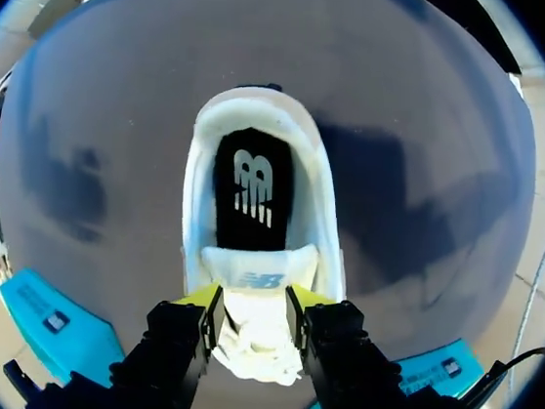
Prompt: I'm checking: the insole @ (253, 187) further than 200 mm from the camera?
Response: no

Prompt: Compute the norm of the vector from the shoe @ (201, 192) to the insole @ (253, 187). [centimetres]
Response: 4.5 cm

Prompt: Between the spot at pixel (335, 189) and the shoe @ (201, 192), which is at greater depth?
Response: the spot at pixel (335, 189)

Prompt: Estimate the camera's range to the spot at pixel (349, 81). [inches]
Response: 6.7 in

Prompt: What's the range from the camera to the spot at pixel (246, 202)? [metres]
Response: 0.154 m

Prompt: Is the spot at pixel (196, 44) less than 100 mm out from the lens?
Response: no

